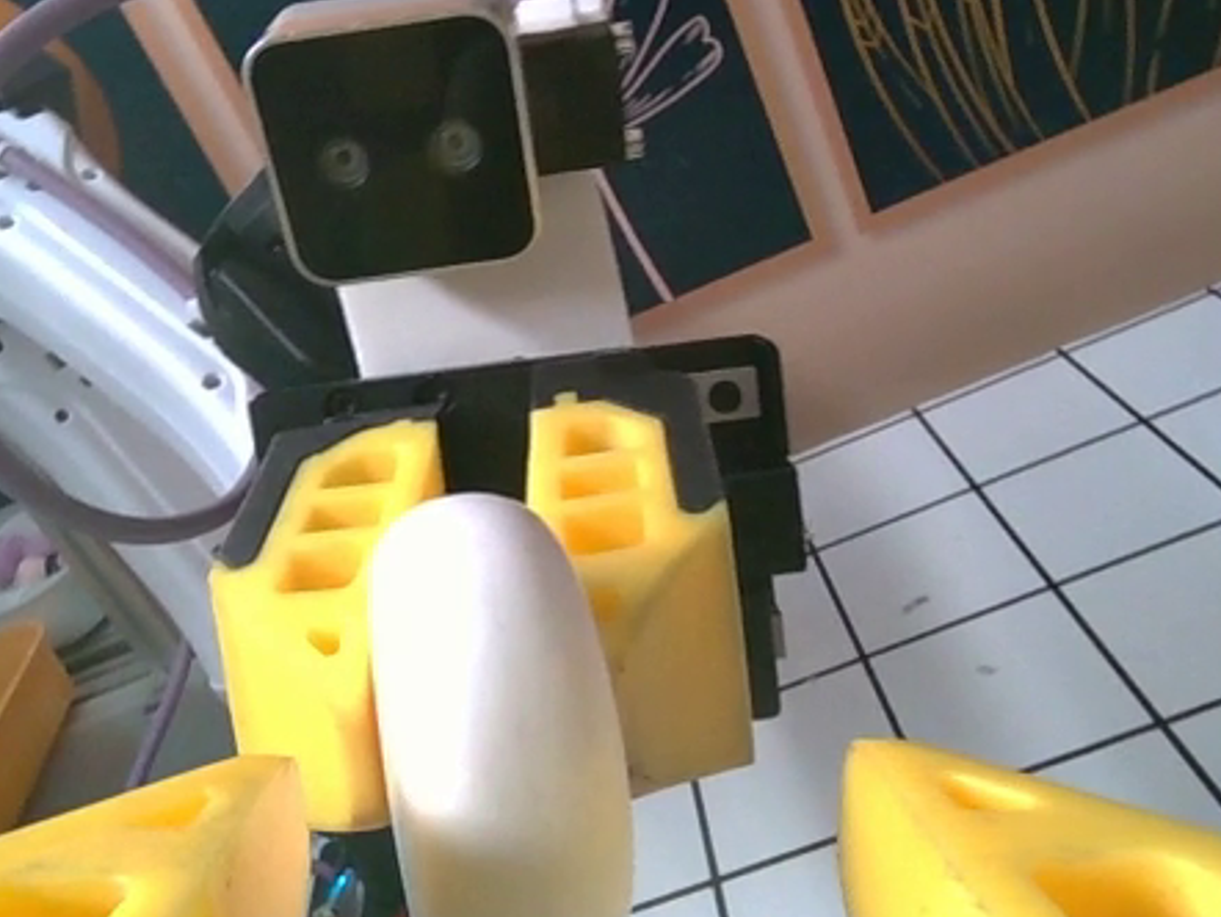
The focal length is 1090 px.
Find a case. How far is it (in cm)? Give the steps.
Location: (490, 749)
Edge pixels: (385, 768), (620, 734)
Span in pixels = √((620 − 385)² + (768 − 734)²) = 237 px
Real span ≈ 2.2 cm
Depth = focal length × real span / span in pixels = 1090 × 2.2 / 237 = 10.1 cm
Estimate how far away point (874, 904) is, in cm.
8.3
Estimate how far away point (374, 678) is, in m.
0.115
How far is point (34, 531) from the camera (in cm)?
108.9
